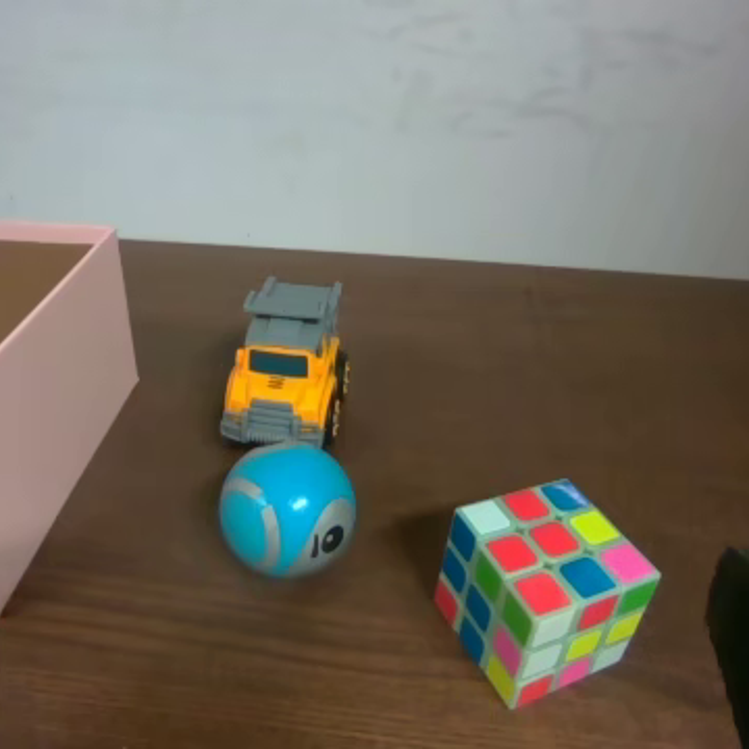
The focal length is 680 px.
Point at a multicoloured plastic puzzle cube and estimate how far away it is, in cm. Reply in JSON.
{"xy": [546, 581], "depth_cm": 23.8}
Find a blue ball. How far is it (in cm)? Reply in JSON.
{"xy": [288, 496], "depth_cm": 27.6}
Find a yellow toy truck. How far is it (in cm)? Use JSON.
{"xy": [288, 385], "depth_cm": 36.0}
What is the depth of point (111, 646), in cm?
27.5
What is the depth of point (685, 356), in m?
0.49
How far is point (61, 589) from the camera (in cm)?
29.7
